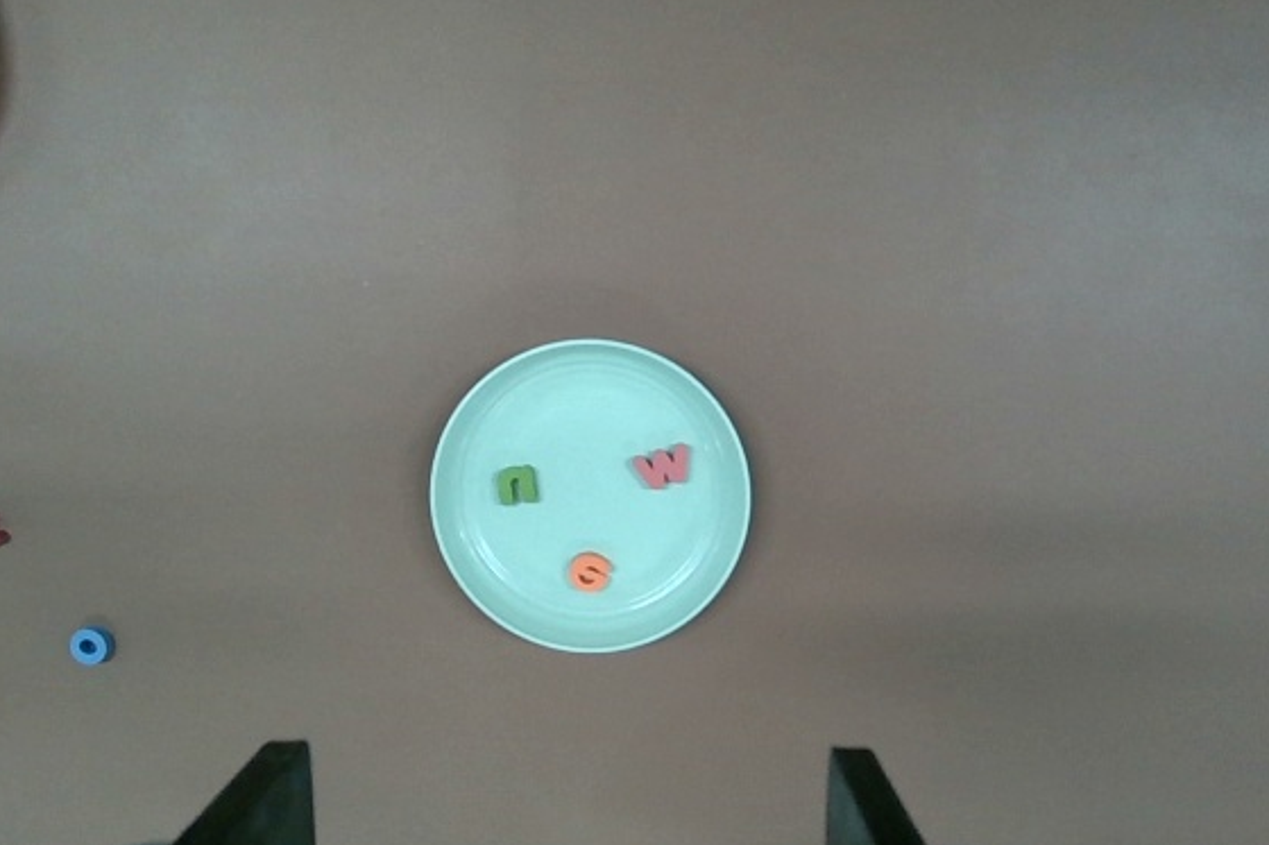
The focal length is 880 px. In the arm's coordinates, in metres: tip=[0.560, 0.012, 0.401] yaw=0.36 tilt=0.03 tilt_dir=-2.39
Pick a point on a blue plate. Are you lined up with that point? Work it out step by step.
Blue plate: at (592, 476)
Where the gripper would land: (630, 462)
Error right in the image ≈ -0.025 m
Error up in the image ≈ -0.009 m
Image right, in the arm's axes = (cos(yaw), sin(yaw)) = (cos(0.36), sin(0.36)) = (0.936, 0.352)
Image up, in the arm's axes = (-sin(yaw), cos(yaw)) = (-0.352, 0.936)
Move = error right × image right + error up × image up = -0.025 × (0.936, 0.352) + (-0.009) × (-0.352, 0.936) = (-0.020, -0.017) m
Target = tip + move = (0.560, 0.012) + (-0.020, -0.017) = (0.540, -0.005) m
Distance to move = √((-0.020)² + (-0.017)²) = 0.026 m
Lined up (within 0.02 m)? 0.026 ≥ 0.02, so no
